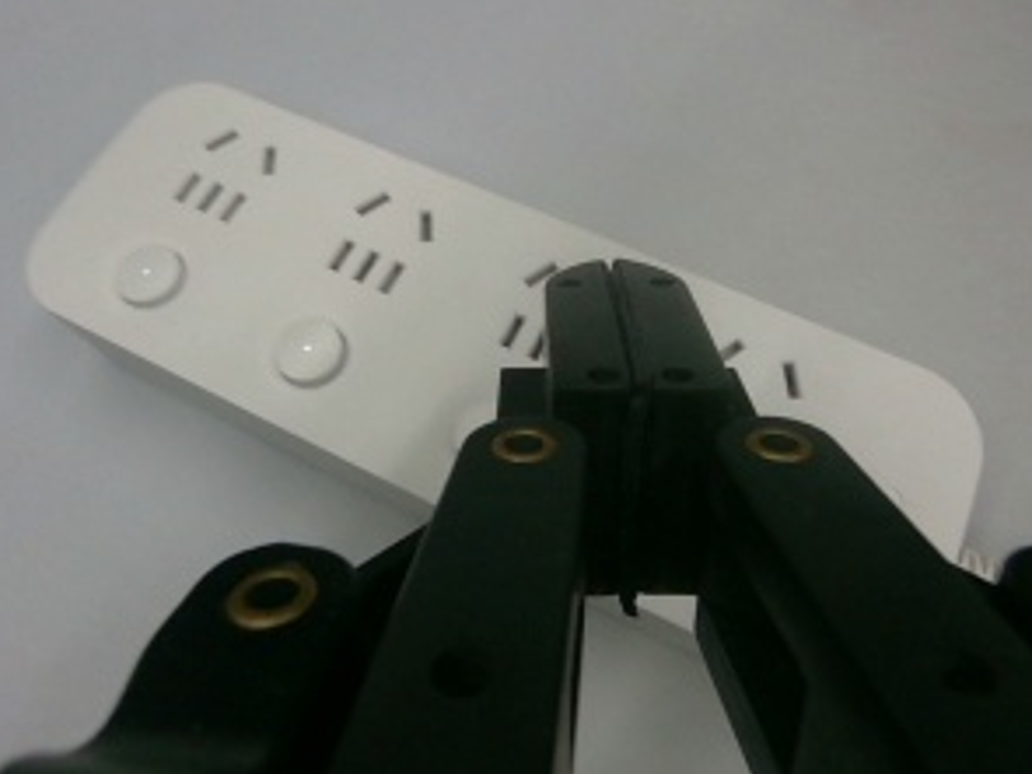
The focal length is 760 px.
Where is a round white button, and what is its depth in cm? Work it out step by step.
Location: (313, 344)
Edges: (285, 377), (335, 327)
Apparent span = sqrt((335 - 285)^2 + (377 - 327)^2) = 71 px
True span: about 1.4 cm
Depth = focal length * true span / apparent span = 760 * 1.4 / 71 = 15.0 cm
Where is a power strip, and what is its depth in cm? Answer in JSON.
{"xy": [306, 274], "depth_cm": 16.6}
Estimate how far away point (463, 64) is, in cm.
22.4
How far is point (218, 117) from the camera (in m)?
0.182
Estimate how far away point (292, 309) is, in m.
0.163
